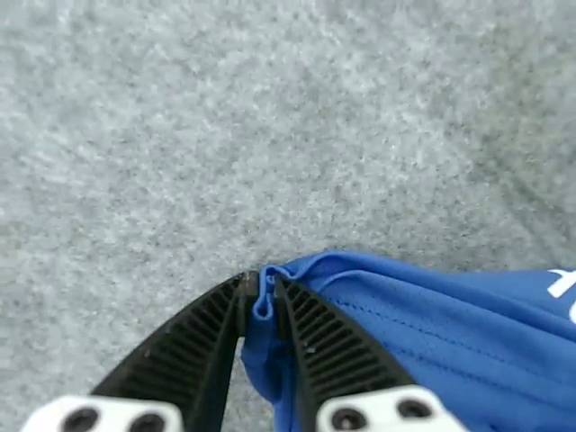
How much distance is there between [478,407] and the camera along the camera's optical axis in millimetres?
119

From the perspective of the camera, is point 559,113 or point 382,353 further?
point 559,113

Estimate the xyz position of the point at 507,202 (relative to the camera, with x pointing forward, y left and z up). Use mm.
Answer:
(119, -66, 3)

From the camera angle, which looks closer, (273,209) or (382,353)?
(382,353)

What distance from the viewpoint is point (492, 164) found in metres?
0.12

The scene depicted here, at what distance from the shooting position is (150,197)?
11.8 cm

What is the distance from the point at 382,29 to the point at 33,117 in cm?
9.7

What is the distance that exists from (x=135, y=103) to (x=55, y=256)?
52 millimetres

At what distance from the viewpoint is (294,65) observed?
0.362 feet

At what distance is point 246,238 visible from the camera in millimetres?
122

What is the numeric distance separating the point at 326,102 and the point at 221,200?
40 millimetres

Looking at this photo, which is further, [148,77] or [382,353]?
[148,77]

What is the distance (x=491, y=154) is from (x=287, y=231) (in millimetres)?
62

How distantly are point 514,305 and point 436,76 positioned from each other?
6.6cm

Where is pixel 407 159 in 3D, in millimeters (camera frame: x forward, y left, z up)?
(116, -36, 15)

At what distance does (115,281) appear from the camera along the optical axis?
4.95 inches

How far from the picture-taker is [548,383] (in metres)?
0.12

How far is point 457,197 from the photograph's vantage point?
11.9 cm

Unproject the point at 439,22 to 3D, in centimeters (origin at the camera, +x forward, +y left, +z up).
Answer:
(10.8, -4.2, 4.9)

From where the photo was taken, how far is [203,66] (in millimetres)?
109

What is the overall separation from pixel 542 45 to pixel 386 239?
6.6cm
